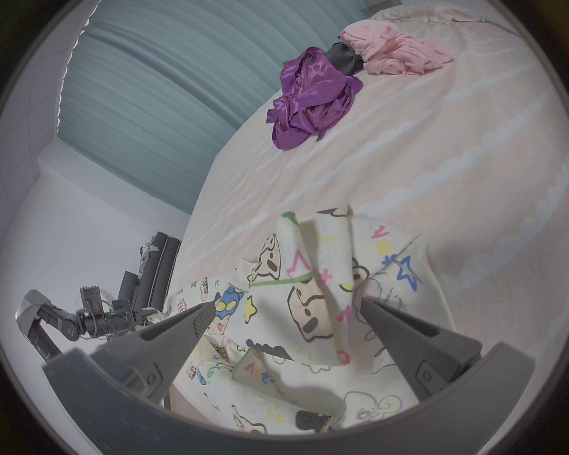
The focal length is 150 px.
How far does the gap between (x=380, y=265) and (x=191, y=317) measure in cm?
11.1

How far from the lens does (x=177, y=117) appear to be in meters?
1.092

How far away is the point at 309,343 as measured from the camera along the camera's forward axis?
0.076 metres

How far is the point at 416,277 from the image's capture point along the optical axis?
7.8 centimetres

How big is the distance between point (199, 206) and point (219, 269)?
551 mm

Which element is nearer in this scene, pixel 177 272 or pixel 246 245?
pixel 246 245

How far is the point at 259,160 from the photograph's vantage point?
0.363 meters

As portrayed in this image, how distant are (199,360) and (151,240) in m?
2.298

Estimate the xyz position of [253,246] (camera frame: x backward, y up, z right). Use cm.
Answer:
(-22.2, -2.6, -4.5)

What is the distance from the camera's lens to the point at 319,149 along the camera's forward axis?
214 mm

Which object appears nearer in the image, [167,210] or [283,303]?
[283,303]

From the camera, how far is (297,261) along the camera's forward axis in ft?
0.270

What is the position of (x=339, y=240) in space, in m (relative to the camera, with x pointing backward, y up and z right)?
(-0.091, -0.008, 0.034)

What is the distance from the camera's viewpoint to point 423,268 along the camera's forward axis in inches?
3.04

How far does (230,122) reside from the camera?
1.244 meters

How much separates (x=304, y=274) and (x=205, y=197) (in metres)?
0.703

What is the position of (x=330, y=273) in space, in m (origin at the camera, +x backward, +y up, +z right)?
(-0.084, -0.026, 0.026)

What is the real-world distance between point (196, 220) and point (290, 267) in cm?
64.2

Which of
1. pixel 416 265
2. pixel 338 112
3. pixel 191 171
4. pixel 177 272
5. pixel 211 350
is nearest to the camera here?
pixel 416 265

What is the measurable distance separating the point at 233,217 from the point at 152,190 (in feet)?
7.417

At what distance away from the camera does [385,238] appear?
8.7 centimetres

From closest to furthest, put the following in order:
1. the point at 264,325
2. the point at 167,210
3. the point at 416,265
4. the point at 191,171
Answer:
the point at 416,265 < the point at 264,325 < the point at 191,171 < the point at 167,210

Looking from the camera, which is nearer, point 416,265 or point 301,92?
point 416,265
